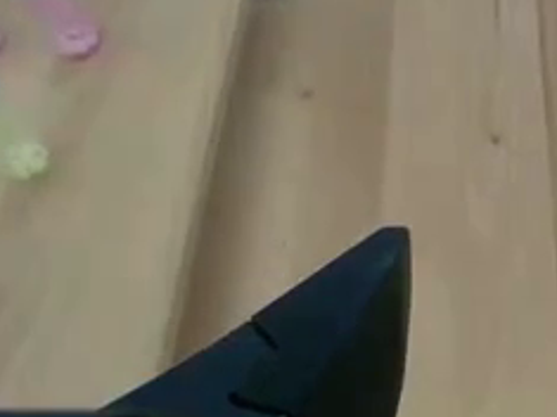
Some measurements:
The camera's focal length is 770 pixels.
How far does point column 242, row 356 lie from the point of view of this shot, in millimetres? ~73 millimetres
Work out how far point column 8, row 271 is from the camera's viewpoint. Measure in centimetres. ~41.8 centimetres
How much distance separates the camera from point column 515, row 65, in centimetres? ~44.9 centimetres
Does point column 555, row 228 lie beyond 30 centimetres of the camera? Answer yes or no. yes
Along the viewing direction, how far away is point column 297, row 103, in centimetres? ~47.9 centimetres
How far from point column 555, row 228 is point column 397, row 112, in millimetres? ~121 millimetres
